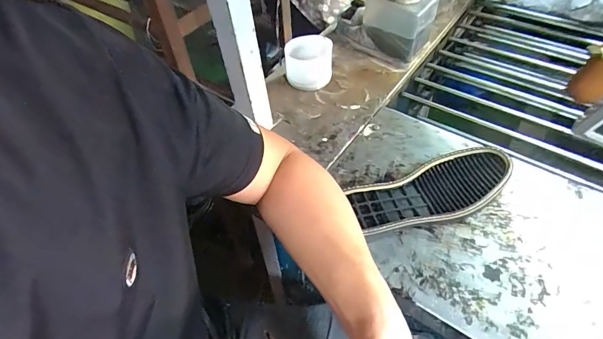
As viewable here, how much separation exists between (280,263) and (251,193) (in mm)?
484

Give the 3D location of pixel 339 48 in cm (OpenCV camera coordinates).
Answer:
(8.4, -26.9, 80.5)

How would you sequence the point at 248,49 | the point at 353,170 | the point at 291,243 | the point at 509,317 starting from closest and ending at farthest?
1. the point at 291,243
2. the point at 509,317
3. the point at 248,49
4. the point at 353,170

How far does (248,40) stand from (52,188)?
34.5 cm

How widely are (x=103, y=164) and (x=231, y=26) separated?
0.293 m

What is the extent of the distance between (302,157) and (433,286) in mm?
229

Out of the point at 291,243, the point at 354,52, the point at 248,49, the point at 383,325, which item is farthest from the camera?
the point at 354,52

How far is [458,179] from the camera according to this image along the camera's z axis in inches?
21.55

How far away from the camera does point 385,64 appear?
761 millimetres

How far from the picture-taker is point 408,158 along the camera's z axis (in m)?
0.591

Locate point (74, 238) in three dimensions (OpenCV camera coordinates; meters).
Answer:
(-0.147, 0.045, 0.234)

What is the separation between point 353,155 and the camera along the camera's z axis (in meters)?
0.598

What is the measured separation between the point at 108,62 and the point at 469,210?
0.460 metres

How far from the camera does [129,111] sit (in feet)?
0.852

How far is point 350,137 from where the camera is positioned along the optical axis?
0.625 m

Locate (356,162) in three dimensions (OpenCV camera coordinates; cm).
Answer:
(9.0, -1.1, 58.7)

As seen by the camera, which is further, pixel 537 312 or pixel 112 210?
pixel 537 312

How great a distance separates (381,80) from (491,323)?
0.481 meters

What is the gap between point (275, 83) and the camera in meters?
0.710

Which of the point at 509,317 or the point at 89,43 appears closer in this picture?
the point at 89,43

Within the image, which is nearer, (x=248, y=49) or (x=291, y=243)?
(x=291, y=243)

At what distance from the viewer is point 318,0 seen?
117.1cm

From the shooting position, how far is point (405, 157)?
592 mm
